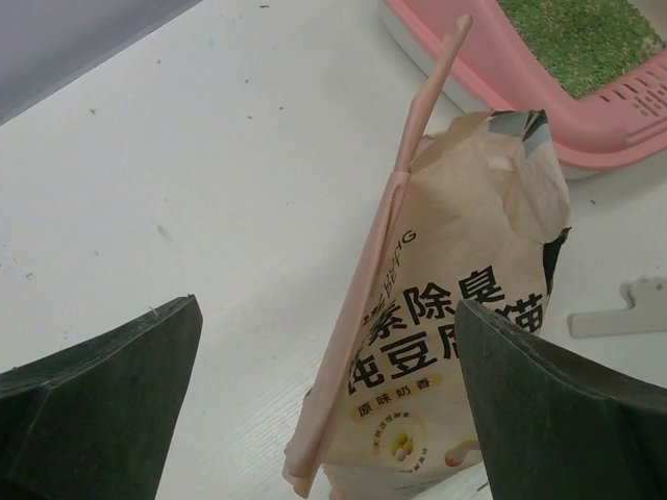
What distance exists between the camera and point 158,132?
1.754 ft

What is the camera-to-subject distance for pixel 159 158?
0.521 m

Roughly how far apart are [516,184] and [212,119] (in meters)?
0.375

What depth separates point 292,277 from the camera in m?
0.446

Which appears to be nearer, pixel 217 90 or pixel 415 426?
pixel 415 426

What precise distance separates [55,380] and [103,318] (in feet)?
1.379

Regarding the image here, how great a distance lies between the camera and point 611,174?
441 mm

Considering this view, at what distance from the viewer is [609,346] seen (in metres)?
0.383

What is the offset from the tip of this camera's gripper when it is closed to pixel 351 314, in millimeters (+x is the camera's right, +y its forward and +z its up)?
(8, 3, -3)

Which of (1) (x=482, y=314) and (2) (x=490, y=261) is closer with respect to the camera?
(1) (x=482, y=314)

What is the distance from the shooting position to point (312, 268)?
44.7 centimetres

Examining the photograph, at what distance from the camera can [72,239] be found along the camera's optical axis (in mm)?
496

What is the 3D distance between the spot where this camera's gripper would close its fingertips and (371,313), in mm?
30

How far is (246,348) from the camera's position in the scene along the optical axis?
1.395 feet

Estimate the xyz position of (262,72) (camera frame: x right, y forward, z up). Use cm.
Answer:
(-8.6, 54.8, 21.4)

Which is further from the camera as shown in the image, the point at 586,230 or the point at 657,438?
the point at 586,230

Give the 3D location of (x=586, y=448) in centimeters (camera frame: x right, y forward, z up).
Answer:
(3.9, 6.7, -3.0)

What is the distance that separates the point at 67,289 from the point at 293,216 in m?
0.249

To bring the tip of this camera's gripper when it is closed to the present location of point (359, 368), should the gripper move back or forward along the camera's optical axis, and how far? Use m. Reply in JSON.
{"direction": "forward", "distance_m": 0.091}

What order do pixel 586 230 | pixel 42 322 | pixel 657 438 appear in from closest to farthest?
pixel 657 438 < pixel 586 230 < pixel 42 322

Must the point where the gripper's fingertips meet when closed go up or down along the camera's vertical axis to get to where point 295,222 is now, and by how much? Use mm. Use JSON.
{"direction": "up", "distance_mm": 47}

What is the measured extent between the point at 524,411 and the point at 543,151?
8.22 inches

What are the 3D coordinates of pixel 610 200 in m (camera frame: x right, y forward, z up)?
(0.269, 0.431, 0.048)

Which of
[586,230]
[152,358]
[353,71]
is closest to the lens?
[152,358]

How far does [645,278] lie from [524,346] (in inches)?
15.20

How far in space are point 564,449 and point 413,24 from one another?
1.427 feet

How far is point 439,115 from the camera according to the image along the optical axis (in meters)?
0.491
